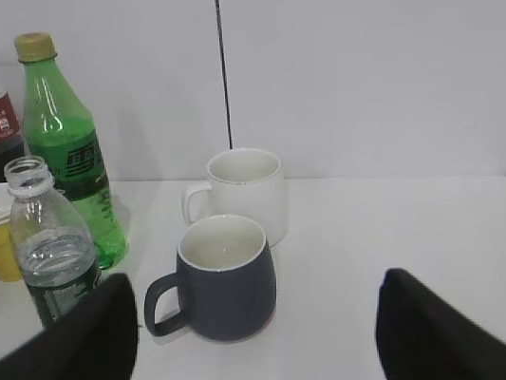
The side of the image the green soda bottle must move toward to reach the dark grey mug is the right.
In the photo, the handle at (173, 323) appears, relative to the green soda bottle, more to the right.
The answer for where the green soda bottle is vertically in the image relative to the dark grey mug is up.
Vertical direction in the photo, the green soda bottle to the handle: down.
